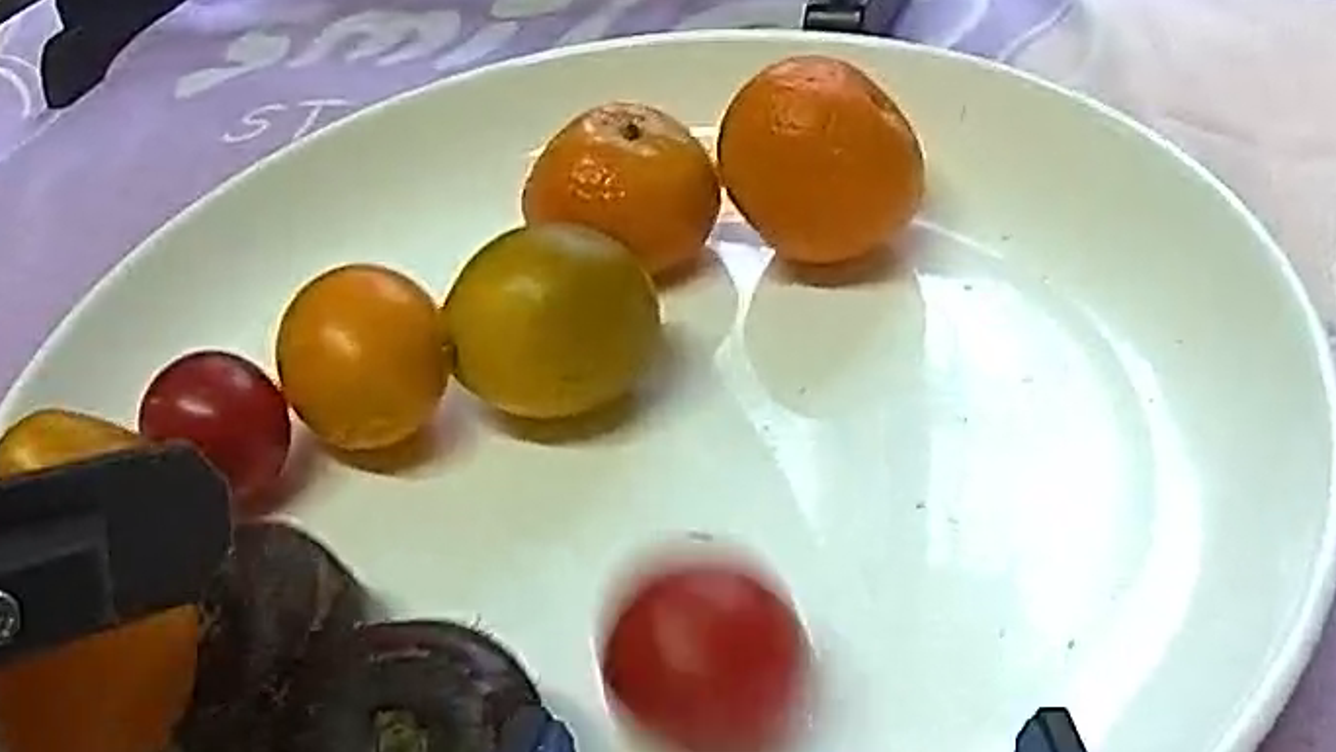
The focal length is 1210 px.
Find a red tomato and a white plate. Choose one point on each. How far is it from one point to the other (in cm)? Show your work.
Red tomato: at (709, 661), depth ≈ 16.3 cm
White plate: at (1045, 458), depth ≈ 21.2 cm
Difference in the image plane ≈ 6.2 cm
Depth difference = 21.2 − 16.3 = 4.9 cm
Straight-line distance = √(difference in the image plane² + depth difference²) = √(6.2² + 4.9²) = 7.9 cm
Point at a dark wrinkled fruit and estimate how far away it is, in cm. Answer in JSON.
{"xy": [286, 590], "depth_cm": 17.7}
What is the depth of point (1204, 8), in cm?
32.6
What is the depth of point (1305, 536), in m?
0.161
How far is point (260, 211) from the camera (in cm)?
26.8
